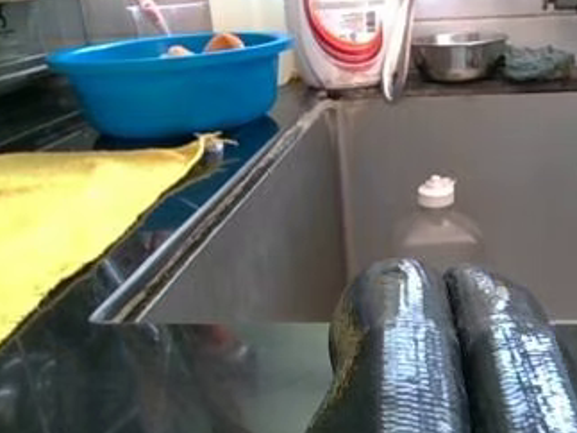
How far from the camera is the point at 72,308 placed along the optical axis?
26.1 centimetres

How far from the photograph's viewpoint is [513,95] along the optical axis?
1.907 feet

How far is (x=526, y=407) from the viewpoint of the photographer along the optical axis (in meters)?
0.062

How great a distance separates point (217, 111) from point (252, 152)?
6.2 centimetres

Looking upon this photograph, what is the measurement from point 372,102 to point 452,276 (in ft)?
1.744

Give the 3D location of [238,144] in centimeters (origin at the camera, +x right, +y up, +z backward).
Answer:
(-3.0, 4.5, -46.1)

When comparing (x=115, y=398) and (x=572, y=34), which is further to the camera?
(x=572, y=34)

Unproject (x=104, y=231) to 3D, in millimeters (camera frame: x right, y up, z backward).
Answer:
(-79, -7, -325)

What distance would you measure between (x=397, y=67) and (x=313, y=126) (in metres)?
0.108

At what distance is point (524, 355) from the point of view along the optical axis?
0.227 ft

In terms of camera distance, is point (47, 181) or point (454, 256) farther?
point (454, 256)

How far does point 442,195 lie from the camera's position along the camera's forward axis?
0.551m

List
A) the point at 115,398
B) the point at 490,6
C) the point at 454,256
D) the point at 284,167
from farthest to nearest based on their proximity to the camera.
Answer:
the point at 490,6, the point at 454,256, the point at 284,167, the point at 115,398

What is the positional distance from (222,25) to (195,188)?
309 millimetres

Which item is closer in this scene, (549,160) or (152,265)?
(152,265)

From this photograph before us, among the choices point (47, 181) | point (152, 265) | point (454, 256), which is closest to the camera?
point (152, 265)

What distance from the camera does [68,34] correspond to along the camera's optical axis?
28.20 inches

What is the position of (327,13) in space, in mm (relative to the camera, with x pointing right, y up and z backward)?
(34, 168, -598)

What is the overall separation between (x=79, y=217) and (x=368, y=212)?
1.157ft

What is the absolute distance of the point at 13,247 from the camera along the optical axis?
0.312m

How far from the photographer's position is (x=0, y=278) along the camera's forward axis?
283 mm

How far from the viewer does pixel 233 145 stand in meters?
0.458

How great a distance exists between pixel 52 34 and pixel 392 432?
2.294 ft
